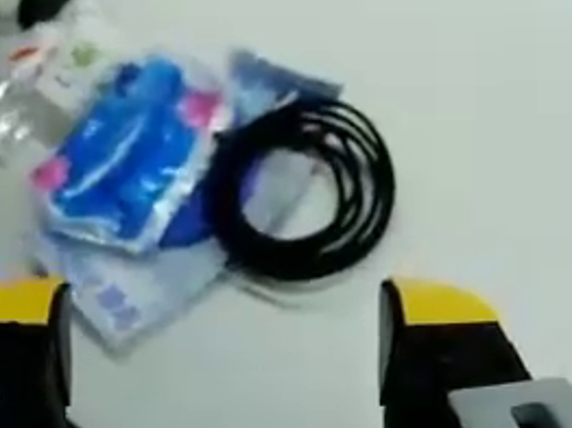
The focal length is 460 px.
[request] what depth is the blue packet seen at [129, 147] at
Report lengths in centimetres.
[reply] 27.7
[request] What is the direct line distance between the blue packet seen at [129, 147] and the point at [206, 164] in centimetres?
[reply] 5.0
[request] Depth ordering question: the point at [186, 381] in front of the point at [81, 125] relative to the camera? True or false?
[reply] True.
